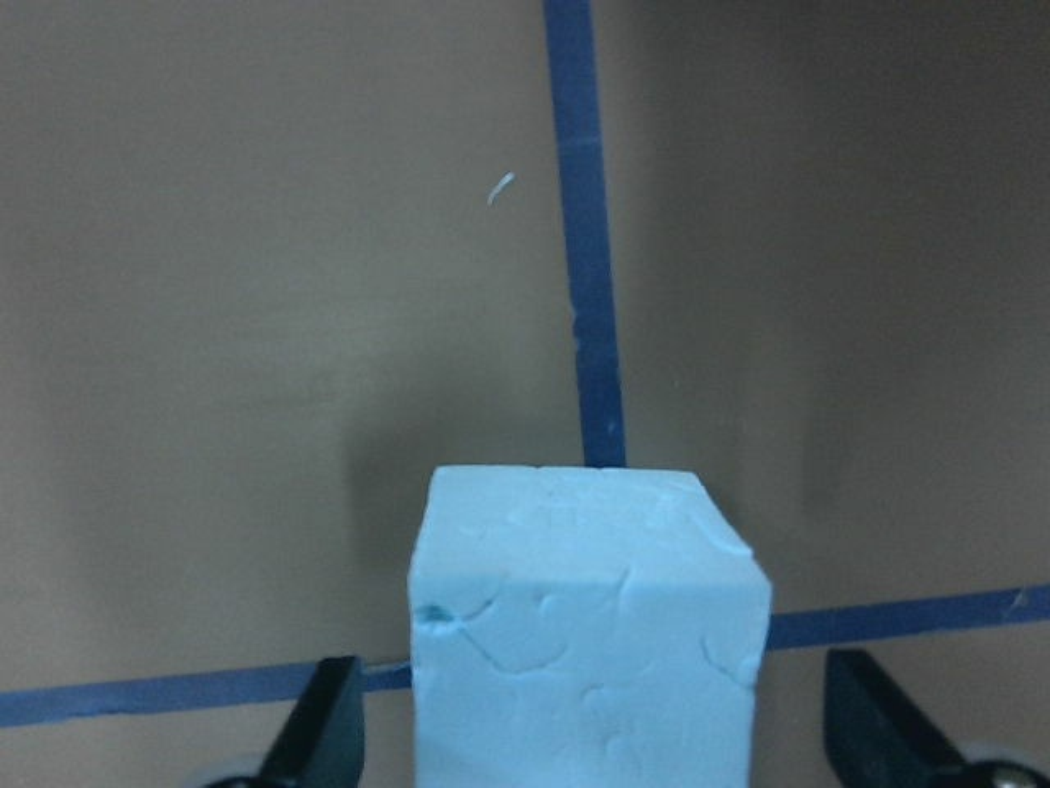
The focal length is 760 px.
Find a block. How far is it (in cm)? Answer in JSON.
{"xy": [586, 632], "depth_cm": 12.3}
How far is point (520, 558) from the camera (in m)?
0.128
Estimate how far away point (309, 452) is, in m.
0.178
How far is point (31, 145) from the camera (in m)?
0.162
